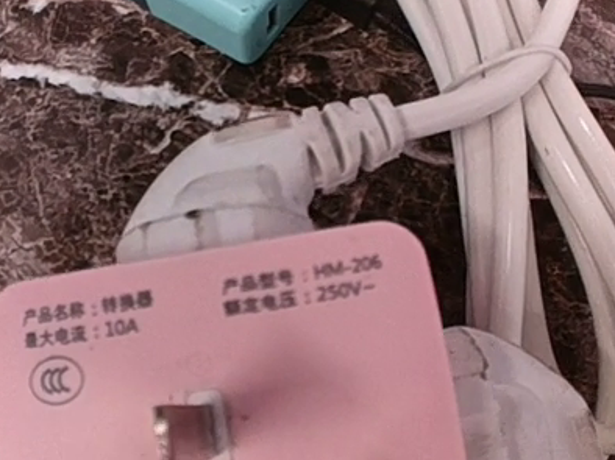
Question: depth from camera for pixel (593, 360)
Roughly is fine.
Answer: 12 cm.

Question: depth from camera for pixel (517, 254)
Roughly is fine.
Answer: 10 cm.

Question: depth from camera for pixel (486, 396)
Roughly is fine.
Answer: 7 cm.

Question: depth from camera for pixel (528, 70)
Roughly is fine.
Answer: 10 cm.

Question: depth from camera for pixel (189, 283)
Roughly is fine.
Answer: 6 cm.

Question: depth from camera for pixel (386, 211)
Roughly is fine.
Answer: 13 cm.

